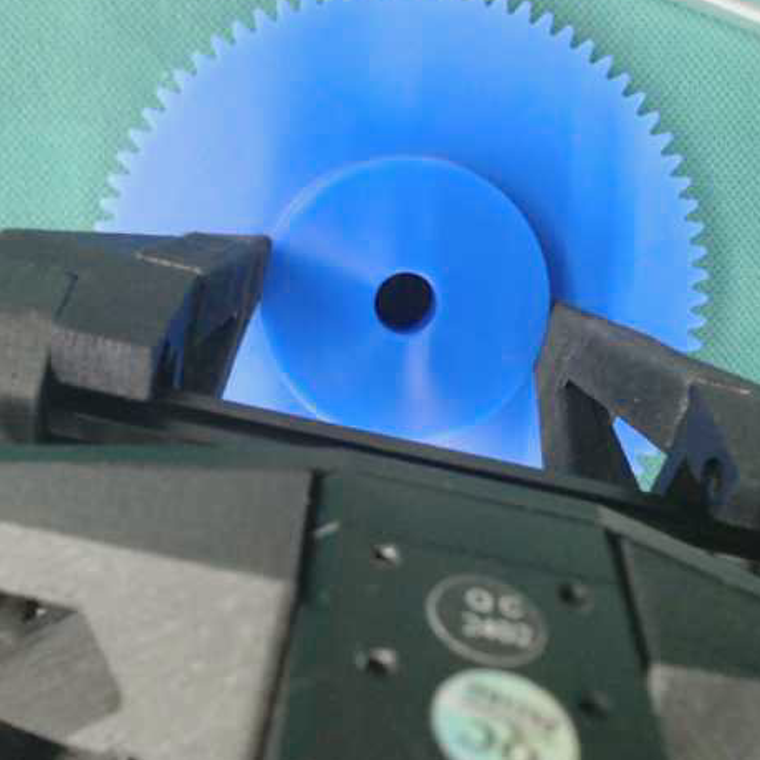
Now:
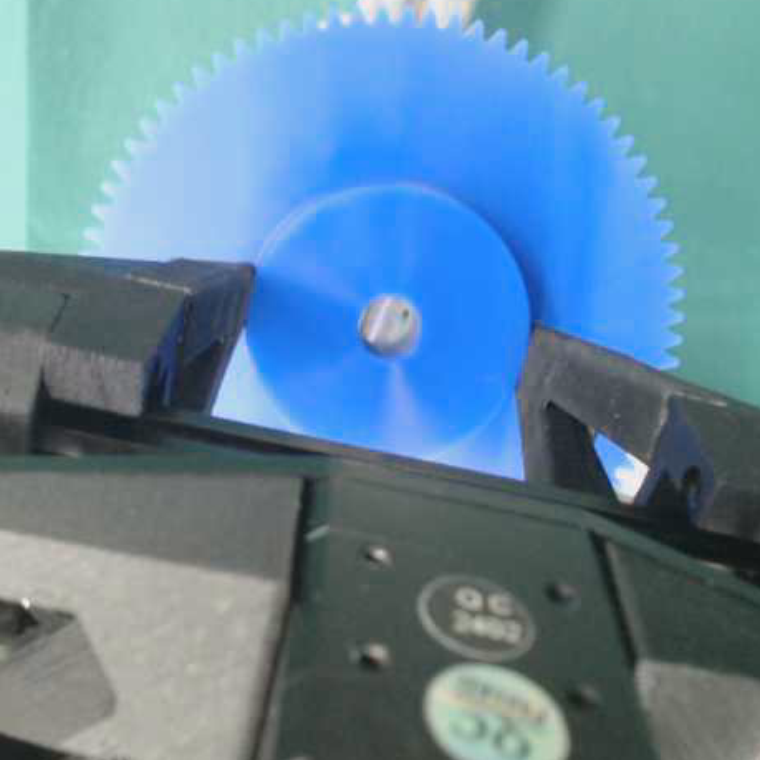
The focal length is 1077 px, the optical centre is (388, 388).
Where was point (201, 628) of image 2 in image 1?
moved
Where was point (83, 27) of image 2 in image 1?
out of view
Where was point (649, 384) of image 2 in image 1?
moved
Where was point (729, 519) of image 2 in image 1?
moved
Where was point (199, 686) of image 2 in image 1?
moved
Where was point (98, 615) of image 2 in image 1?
moved
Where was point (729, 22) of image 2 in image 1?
out of view
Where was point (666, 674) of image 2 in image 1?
moved
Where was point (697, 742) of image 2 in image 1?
moved
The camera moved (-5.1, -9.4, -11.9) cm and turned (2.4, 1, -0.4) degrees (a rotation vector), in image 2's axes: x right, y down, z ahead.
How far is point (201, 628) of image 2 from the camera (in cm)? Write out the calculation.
Same point in image 1: it moved, so can't triangulate
Depth by eye ≈ 8.8 cm
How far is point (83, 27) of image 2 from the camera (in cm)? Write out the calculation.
Same point in image 1: out of view, so can't triangulate
Depth by eye ≈ 28.6 cm
